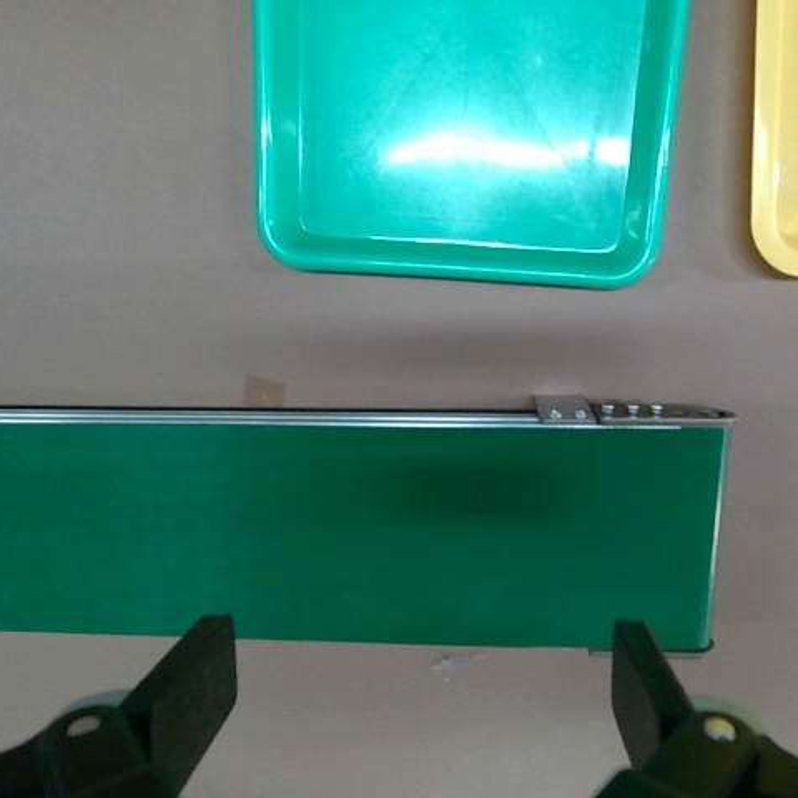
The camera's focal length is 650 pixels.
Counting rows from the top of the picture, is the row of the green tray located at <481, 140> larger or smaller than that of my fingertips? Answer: The row number is smaller for the green tray located at <481, 140>.
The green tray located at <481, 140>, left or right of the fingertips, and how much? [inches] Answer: The side offset from the fingertips to the green tray located at <481, 140> works out to 0.7 inches right.
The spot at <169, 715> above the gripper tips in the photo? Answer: No.
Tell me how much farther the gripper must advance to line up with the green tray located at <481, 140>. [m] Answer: The fingertips would come level with the green tray located at <481, 140> after a forward move of 0.267 meters.
